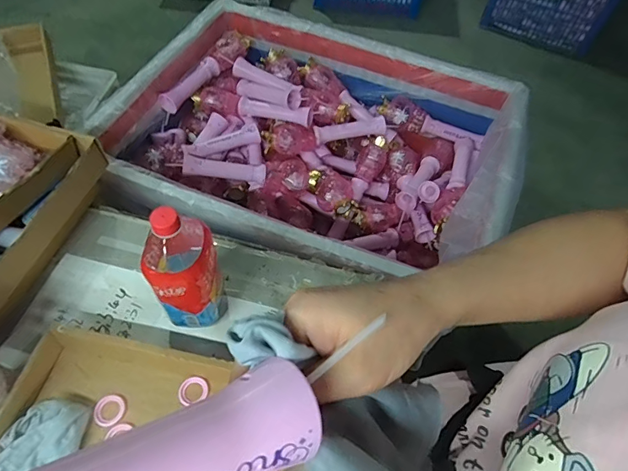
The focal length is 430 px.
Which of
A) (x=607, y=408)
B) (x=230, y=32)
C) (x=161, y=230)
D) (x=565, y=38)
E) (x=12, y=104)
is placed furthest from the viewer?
(x=565, y=38)

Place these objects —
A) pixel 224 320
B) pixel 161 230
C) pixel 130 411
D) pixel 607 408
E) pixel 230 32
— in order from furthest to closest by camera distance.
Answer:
1. pixel 230 32
2. pixel 224 320
3. pixel 130 411
4. pixel 161 230
5. pixel 607 408

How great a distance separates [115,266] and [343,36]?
0.797 m

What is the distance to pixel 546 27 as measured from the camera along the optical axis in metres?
2.237

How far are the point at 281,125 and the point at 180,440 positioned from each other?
3.171 ft

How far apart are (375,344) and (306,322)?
37 mm

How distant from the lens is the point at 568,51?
2.283 metres

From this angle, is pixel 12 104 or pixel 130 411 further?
pixel 12 104

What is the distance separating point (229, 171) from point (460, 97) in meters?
0.614

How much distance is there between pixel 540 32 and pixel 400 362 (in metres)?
2.617

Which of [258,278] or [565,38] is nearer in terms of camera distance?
[258,278]

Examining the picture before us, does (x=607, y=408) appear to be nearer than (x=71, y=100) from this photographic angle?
Yes

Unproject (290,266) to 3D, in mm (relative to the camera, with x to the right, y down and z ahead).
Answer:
(-38, 49, 688)

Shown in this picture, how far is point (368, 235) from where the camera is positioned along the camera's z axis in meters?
1.040

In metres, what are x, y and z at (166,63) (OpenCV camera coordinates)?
(-0.351, -0.409, 1.026)

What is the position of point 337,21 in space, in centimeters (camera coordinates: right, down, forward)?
(14.8, -132.2, 262.0)

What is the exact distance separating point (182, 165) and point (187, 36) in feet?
1.154

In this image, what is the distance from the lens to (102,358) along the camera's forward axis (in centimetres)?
59.6

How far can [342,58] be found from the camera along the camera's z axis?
1148 millimetres

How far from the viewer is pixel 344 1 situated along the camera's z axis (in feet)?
8.050

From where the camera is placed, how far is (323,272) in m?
0.687

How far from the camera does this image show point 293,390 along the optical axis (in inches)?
7.56

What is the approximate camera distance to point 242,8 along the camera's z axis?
3.837 feet
